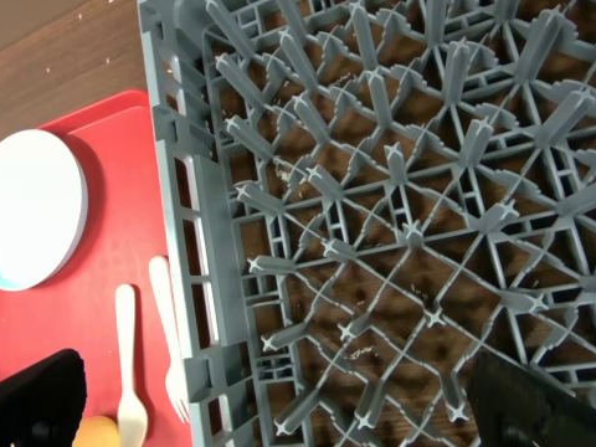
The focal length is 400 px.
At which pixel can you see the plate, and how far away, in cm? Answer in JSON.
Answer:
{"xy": [24, 205], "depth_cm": 45.6}

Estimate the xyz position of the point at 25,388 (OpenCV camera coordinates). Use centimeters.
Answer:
(-4.9, 3.0, 7.0)

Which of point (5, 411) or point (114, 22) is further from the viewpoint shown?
point (114, 22)

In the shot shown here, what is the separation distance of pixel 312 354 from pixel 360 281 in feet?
0.243

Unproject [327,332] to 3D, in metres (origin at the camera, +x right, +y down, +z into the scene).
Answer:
(0.024, 0.090, 0.337)

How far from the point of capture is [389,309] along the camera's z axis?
0.325 m

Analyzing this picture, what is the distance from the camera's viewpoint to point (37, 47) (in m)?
0.493

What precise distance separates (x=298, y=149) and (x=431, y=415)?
0.792 feet

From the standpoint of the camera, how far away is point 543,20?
0.861ft

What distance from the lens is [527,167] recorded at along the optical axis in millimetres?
301

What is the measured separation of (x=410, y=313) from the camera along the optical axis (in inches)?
12.62

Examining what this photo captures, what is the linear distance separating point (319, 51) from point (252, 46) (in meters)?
0.062

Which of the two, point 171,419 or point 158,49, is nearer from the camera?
point 158,49

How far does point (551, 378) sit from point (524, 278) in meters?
0.069

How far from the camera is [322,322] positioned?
1.110 ft

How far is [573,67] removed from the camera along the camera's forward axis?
12.10 inches

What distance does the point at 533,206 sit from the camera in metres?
0.302
